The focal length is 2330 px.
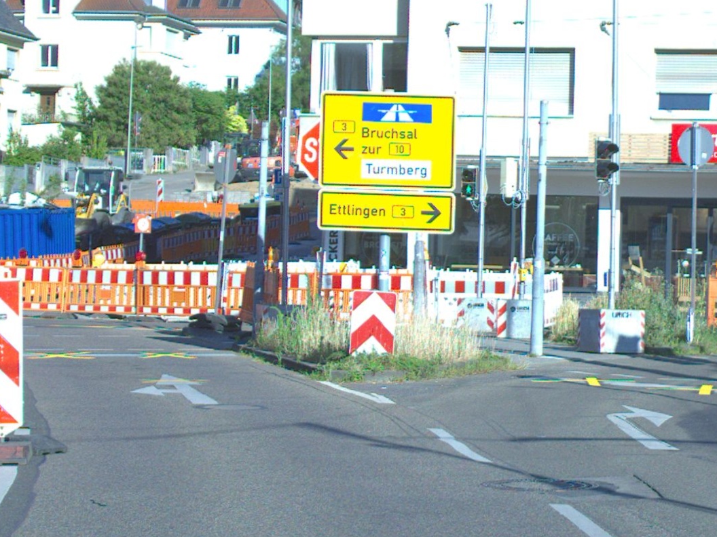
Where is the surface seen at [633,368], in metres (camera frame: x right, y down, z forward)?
(3.45, 1.25, 29.06)

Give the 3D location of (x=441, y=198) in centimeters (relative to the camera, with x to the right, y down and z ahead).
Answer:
(104, -87, 2913)

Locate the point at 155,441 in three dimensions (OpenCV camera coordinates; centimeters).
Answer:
(-160, 136, 1850)

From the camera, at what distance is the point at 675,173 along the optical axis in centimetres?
4749

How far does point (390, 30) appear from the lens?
1994 inches

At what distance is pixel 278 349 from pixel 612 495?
55.6 ft

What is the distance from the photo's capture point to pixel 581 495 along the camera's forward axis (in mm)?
14487

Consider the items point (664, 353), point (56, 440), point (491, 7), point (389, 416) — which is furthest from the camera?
point (491, 7)

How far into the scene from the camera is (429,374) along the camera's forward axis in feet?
85.9

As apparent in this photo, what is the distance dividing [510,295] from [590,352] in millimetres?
10086

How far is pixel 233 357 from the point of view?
1219 inches

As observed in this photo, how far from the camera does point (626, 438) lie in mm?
19233

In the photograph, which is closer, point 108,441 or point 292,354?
point 108,441

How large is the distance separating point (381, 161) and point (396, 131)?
41 centimetres

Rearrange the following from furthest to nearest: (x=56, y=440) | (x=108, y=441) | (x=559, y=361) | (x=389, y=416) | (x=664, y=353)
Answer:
(x=664, y=353)
(x=559, y=361)
(x=389, y=416)
(x=108, y=441)
(x=56, y=440)

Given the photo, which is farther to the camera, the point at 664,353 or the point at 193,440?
the point at 664,353

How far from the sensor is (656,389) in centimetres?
2561

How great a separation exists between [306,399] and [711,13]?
27.2 metres

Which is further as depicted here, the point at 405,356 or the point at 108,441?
the point at 405,356

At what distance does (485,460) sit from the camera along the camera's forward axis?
55.3ft

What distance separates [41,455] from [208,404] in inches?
238

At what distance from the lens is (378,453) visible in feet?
57.4

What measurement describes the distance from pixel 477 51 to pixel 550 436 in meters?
30.9
